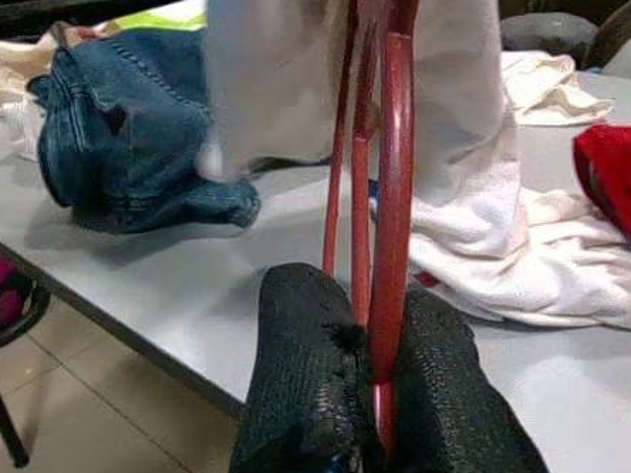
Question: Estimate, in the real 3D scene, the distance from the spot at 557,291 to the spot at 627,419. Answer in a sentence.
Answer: A string stretched from the spot at 557,291 to the spot at 627,419 would measure 2.6 in.

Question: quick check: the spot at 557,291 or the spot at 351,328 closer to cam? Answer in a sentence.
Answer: Of the spot at 557,291 and the spot at 351,328, the lower depth value goes to the spot at 351,328.

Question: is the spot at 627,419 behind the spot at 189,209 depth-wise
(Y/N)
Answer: N.

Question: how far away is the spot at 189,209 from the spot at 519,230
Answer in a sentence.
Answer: The direct distance between the spot at 519,230 and the spot at 189,209 works out to 8.8 in.

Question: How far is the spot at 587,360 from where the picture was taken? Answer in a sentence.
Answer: The spot at 587,360 sits 11.2 in from the camera.

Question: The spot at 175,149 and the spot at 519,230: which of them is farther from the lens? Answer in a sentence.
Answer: Depth comparison of the spot at 175,149 and the spot at 519,230: the farther is the spot at 175,149.

